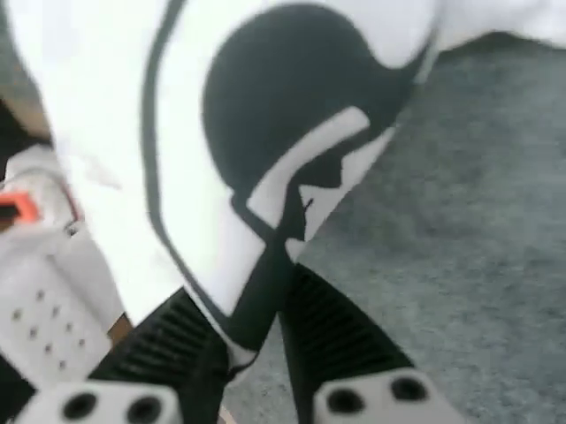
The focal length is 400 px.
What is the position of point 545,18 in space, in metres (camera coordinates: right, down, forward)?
(0.079, -0.056, 0.119)

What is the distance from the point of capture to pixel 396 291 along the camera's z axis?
193 mm

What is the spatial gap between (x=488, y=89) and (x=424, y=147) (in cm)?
2.8

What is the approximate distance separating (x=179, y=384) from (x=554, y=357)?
18.4 centimetres

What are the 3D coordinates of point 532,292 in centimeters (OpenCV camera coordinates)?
(10.8, 3.7, 17.1)

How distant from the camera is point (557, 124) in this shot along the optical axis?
13.4 cm

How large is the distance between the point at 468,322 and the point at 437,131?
0.098m

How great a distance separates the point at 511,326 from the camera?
184 mm

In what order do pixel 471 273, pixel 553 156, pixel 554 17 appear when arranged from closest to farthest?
pixel 554 17, pixel 553 156, pixel 471 273

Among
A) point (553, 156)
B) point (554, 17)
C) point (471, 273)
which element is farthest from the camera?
point (471, 273)

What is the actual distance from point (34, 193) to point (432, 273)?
0.692ft

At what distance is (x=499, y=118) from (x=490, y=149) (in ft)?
0.038

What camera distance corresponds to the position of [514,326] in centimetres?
18.3

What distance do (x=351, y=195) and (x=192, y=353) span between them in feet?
0.340

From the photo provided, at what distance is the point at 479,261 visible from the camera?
0.171 meters

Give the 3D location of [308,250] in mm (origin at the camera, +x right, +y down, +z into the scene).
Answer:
(14, 21, 195)

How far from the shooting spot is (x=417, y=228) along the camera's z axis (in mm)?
171

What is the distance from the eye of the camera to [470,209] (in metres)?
0.160

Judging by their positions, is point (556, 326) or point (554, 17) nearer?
point (554, 17)

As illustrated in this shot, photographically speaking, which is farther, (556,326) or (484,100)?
(556,326)

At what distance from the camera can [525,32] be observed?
12.2 centimetres

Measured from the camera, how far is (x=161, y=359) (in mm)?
86
